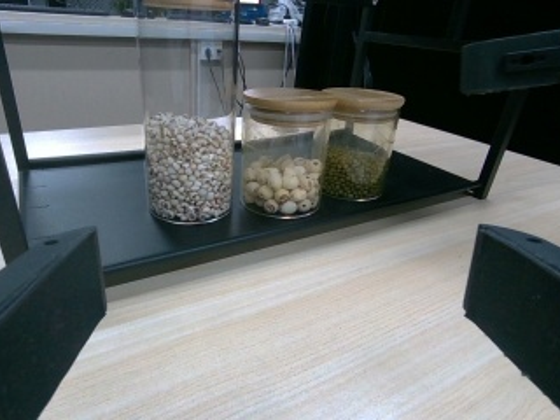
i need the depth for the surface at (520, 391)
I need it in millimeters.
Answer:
It's about 184 mm away.
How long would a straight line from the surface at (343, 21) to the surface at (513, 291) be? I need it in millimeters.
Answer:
I get 1539 mm.
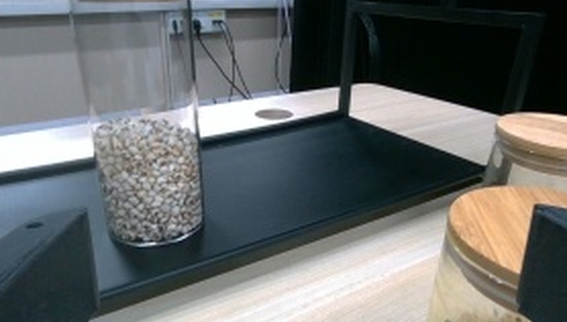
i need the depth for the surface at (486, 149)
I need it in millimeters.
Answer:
It's about 479 mm away.
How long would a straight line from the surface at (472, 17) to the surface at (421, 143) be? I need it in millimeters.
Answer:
I get 136 mm.
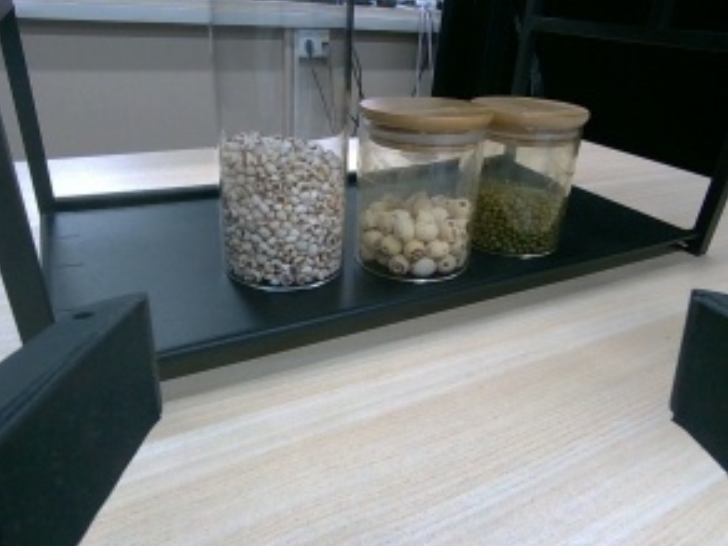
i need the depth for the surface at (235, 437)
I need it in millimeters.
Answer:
It's about 199 mm away.
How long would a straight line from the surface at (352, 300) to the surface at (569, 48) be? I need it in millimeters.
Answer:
I get 1208 mm.
